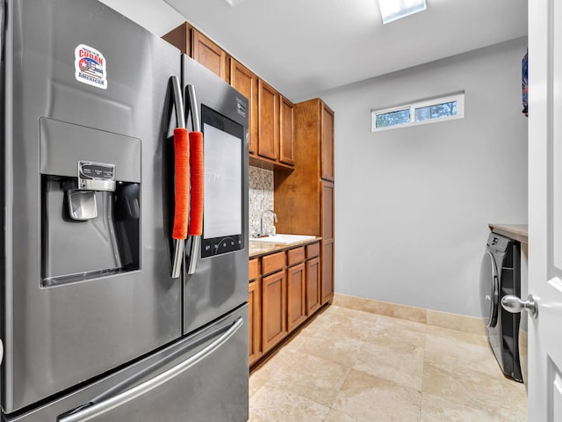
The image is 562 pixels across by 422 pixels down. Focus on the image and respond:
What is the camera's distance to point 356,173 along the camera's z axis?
10.1 feet

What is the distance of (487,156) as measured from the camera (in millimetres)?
2438

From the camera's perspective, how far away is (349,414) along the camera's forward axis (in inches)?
58.9

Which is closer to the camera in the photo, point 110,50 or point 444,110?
point 110,50

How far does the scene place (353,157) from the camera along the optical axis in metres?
3.10

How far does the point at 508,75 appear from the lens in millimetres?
2355

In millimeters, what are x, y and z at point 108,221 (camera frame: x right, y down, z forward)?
(-501, 29, 761)

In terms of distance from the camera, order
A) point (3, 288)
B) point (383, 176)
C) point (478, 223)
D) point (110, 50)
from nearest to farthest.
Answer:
point (3, 288) < point (110, 50) < point (478, 223) < point (383, 176)

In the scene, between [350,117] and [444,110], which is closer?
[444,110]

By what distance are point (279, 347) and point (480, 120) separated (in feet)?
9.06

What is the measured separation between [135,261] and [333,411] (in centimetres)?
144

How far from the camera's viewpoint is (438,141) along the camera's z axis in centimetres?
265

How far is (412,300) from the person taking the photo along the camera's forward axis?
9.09 ft

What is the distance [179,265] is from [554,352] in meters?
0.98

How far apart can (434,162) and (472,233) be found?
30.7 inches

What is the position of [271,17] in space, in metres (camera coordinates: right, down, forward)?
(-0.07, -1.47, 1.99)

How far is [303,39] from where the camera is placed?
2242mm

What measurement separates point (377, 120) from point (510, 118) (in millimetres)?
1181

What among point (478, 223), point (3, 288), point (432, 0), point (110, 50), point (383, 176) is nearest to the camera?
point (3, 288)

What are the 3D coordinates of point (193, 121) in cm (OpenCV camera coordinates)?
(-30, -31, 91)

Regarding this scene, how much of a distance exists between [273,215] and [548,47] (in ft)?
8.34

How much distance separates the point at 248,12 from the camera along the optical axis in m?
1.95
